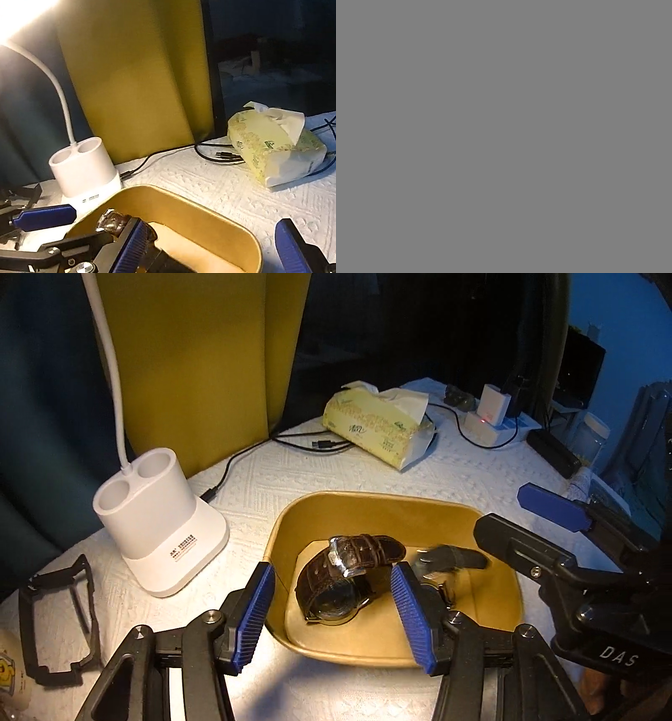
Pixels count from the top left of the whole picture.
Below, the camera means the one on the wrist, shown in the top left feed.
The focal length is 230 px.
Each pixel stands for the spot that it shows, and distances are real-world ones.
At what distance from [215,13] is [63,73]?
0.259 metres

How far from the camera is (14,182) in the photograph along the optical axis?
41.3 cm

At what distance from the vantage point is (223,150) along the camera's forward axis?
1.170 feet

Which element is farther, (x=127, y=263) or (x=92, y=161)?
(x=92, y=161)

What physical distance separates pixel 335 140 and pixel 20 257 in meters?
0.396

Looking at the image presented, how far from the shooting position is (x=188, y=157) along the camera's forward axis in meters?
0.370

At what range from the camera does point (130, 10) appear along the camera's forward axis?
276mm

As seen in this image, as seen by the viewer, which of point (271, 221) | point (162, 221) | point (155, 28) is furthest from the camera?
point (155, 28)

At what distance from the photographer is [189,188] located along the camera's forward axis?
299mm

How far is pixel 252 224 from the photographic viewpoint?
0.214m

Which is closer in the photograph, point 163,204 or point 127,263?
point 127,263

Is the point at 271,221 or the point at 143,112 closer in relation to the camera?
the point at 271,221

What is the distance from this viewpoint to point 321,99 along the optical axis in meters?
0.387

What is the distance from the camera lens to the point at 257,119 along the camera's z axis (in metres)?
0.282

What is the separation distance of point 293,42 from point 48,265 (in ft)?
1.467

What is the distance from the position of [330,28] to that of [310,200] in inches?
13.69

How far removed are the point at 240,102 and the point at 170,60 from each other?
15.0cm

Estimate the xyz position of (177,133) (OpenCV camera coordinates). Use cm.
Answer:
(1.6, -0.6, 38.6)

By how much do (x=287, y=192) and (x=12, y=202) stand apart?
0.480 m

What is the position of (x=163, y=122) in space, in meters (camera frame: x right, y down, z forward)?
(-0.007, -0.022, 0.373)

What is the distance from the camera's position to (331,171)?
24.2cm

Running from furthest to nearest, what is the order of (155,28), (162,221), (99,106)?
(99,106) > (155,28) > (162,221)

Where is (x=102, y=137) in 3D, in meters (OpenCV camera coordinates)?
(-0.110, -0.001, 0.388)
